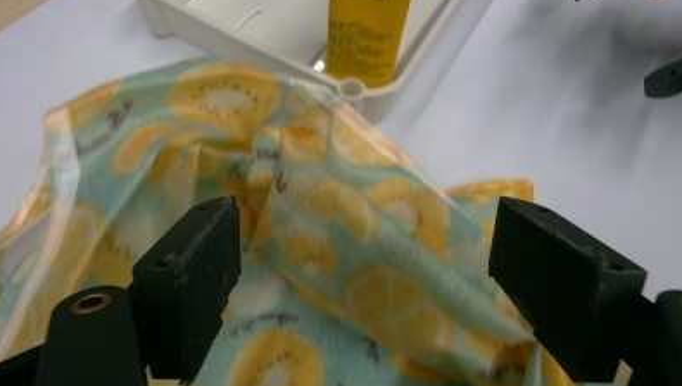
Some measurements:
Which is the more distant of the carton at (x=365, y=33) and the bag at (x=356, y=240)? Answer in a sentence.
Comparing the carton at (x=365, y=33) with the bag at (x=356, y=240), the object at greater depth is the carton.

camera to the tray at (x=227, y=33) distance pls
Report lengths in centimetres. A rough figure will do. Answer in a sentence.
Measured from the camera, the tray at (x=227, y=33) is 23 cm away.

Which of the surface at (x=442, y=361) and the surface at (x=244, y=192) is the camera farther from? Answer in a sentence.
In this photo, of the surface at (x=442, y=361) and the surface at (x=244, y=192), the more distant one is the surface at (x=244, y=192).

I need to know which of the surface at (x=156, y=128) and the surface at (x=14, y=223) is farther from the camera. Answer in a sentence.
Between the surface at (x=156, y=128) and the surface at (x=14, y=223), the one lying at greater depth is the surface at (x=14, y=223).

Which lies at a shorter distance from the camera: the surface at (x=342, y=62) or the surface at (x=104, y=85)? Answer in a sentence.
Of the surface at (x=342, y=62) and the surface at (x=104, y=85), the lower depth value goes to the surface at (x=104, y=85).

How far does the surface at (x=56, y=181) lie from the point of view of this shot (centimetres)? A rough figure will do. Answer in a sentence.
The depth of the surface at (x=56, y=181) is 12 cm.

